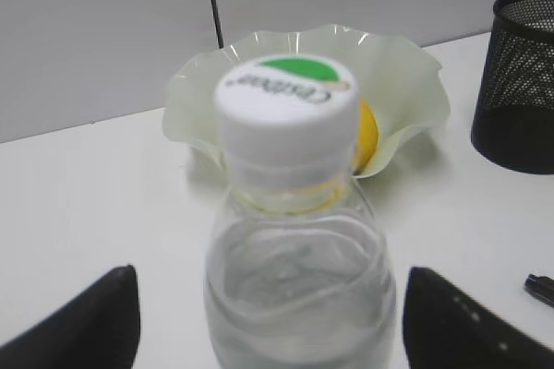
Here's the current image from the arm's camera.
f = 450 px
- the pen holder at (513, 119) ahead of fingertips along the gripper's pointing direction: 197 mm.
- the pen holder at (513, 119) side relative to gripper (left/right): Right.
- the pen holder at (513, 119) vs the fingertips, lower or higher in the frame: Higher.
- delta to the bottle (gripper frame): 8 mm to the right; 10 mm up; 5 mm back.
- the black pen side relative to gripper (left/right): Right.
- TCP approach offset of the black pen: 106 mm.
